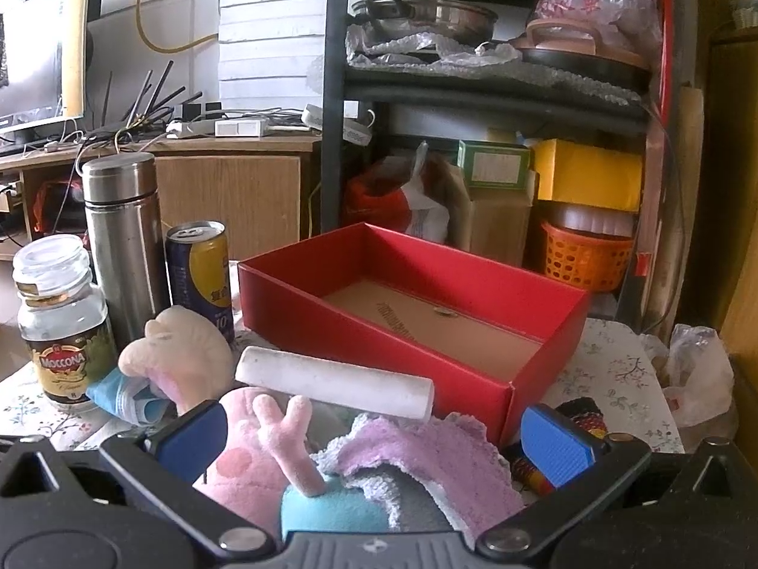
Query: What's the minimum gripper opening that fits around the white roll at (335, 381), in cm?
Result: 2.0 cm.
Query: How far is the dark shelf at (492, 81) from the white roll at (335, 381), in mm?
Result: 585 mm.
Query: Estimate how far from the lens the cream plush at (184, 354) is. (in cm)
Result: 27.8 cm.
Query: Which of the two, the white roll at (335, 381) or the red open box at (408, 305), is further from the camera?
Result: The red open box.
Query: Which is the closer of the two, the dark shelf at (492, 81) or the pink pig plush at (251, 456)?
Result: The pink pig plush.
